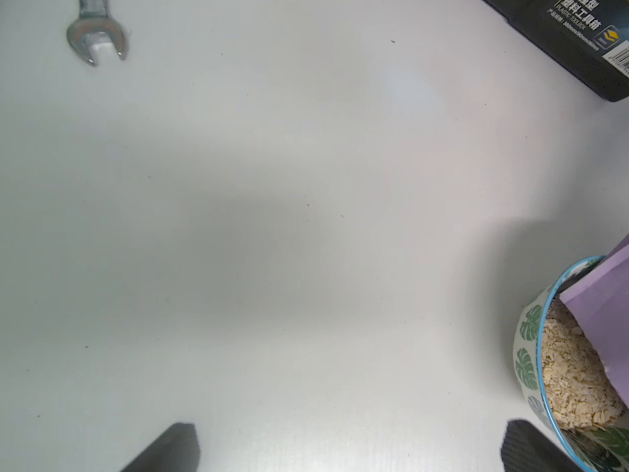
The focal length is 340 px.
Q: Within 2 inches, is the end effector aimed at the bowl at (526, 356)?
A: No.
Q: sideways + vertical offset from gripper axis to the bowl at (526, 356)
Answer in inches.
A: right 4.2 / down 2.4
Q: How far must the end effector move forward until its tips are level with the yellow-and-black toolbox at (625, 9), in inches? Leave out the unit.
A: 8.9
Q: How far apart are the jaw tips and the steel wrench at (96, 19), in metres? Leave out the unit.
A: 0.231
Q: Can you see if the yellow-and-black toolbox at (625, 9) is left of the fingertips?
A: No.
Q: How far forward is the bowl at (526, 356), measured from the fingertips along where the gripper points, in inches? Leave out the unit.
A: 3.6
